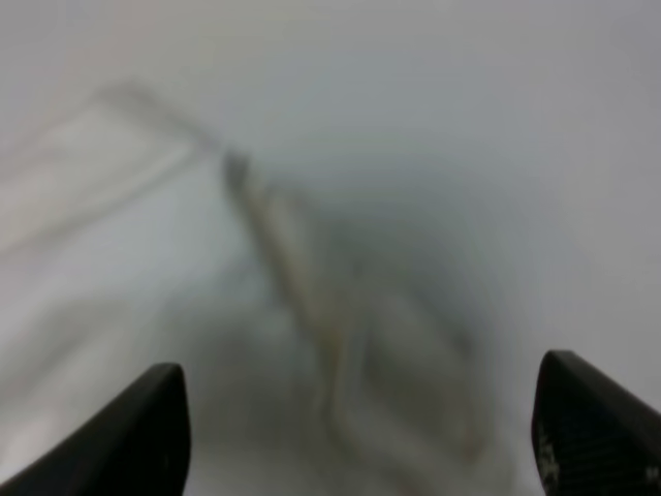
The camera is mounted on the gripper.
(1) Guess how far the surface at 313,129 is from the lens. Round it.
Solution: roughly 29 cm
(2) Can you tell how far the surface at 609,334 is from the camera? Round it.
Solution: roughly 32 cm
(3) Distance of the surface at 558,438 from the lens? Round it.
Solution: roughly 9 cm
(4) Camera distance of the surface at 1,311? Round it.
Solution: roughly 21 cm
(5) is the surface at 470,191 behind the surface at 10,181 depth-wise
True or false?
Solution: true
